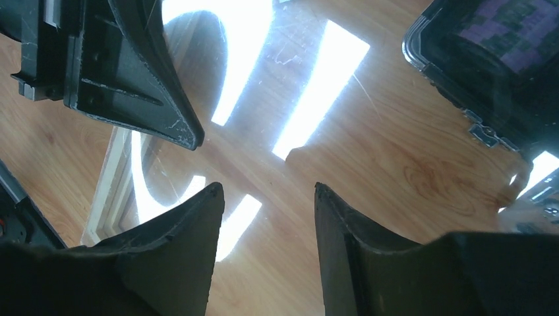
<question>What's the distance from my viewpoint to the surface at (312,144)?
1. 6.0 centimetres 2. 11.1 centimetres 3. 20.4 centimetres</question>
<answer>3.</answer>
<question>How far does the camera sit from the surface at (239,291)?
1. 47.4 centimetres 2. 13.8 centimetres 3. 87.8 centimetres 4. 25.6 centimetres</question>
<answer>4.</answer>
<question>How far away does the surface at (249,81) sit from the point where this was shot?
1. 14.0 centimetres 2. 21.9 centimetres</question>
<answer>2.</answer>
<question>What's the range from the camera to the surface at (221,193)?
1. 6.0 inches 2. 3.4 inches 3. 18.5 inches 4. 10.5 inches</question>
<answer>1.</answer>
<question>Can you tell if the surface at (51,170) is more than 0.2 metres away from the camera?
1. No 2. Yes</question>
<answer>2.</answer>
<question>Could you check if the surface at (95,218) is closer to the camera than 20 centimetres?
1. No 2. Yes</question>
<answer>1.</answer>
